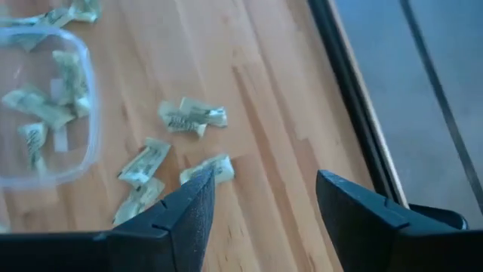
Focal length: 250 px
### what sideways move puts the gripper in line with the container located at (27, 67)? [centimetres]
24.4 centimeters left.

### To aim straight at the container located at (27, 67), how far up or down in the end effector's frame should the gripper travel? [centimetres]
3.4 centimeters up.

### how far forward along the gripper's axis is the container located at (27, 67) relative to the finger tips
[centimetres]
17.3 centimeters.

